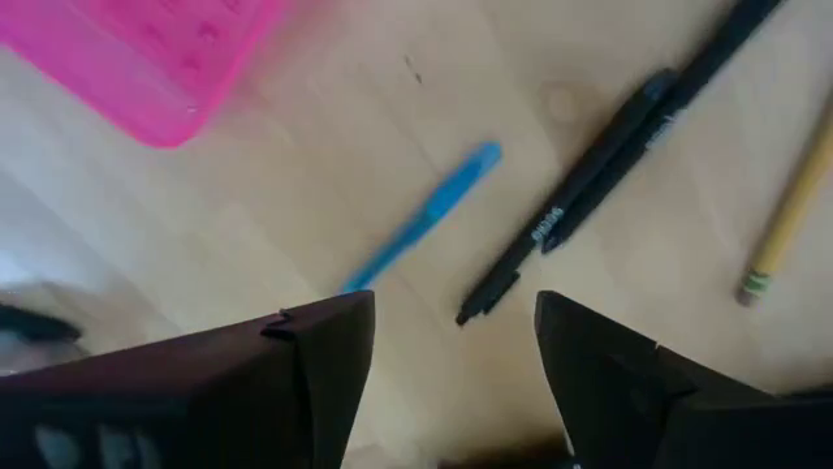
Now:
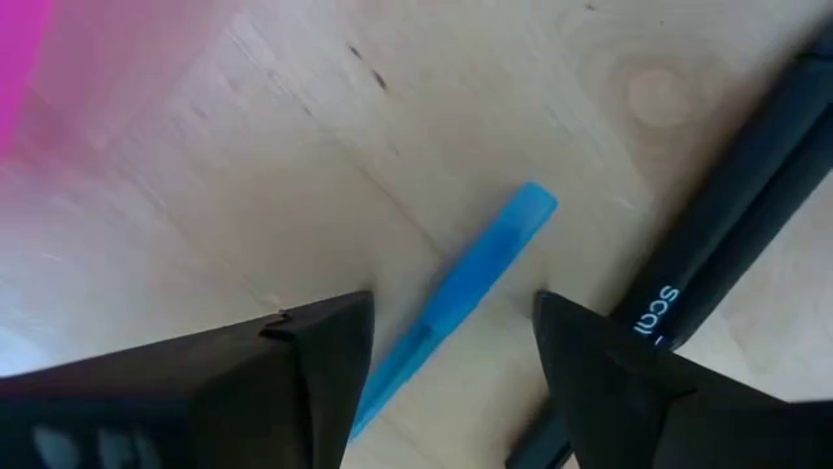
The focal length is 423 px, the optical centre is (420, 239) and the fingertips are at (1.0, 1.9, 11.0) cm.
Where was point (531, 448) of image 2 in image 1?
[476, 299]
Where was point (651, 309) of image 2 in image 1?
[546, 218]
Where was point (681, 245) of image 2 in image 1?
[567, 186]
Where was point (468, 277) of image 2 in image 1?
[451, 187]
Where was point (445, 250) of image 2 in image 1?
[441, 171]
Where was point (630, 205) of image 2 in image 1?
[544, 161]
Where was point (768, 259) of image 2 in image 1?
[616, 201]
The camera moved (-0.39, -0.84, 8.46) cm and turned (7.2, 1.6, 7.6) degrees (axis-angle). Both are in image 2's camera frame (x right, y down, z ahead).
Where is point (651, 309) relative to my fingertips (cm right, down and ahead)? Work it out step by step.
Same point in image 1: (546, 218)
Lens distortion: small
With the camera's turn undone = (546, 218) rotated by (-7.2, -1.6, -7.6) degrees = (533, 255)
Shift in x = 533 - 651 = -118 px
Pixels from centre = 533 - 420 = 113 px
Depth = (focal length · move right - pixels from centre · move ahead) / shift = (423 · (-0.39) - 113 · 8.46) / (-118) = (-164.97 - 955.98) / (-118) = -1120.95 / (-118) = 9.5 cm
Right of the camera = (x - centre x) · depth / focal length = (651 - 420) · 9.5 / 423 = 5.2 cm
Down from the camera = (y - centre y) · depth / focal length = (309 - 239) · 9.5 / 423 = 1.6 cm
Offset = (right, down, depth) - fingertips = (5.2, 1.6, 9.5) - (1.0, 1.9, 11.0) = (4.2, -0.3, -1.5) cm
Between the fingers? maybe
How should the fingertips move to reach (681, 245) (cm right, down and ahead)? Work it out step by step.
Same point in image 1: (567, 186)
Lens distortion: small
With the camera's turn undone = (567, 186) rotated by (-7.2, -1.6, -7.6) degrees = (548, 222)
Shift in x = 548 - 681 = -133 px
Pixels from centre = 548 - 420 = 128 px
Depth = (focal length · move right - pixels from centre · move ahead) / shift = (423 · (-0.39) - 128 · 8.46) / (-133) = (-164.97 - 1082.88) / (-133) = -1247.85 / (-133) = 9.4 cm
Right of the camera = (x - centre x) · depth / focal length = (681 - 420) · 9.4 / 423 = 5.8 cm
Down from the camera = (y - centre y) · depth / focal length = (245 - 239) · 9.4 / 423 = 0.1 cm
Offset = (right, down, depth) - fingertips = (5.8, 0.1, 9.4) - (1.0, 1.9, 11.0) = (4.8, -1.8, -1.6) cm
Between the fingers? no
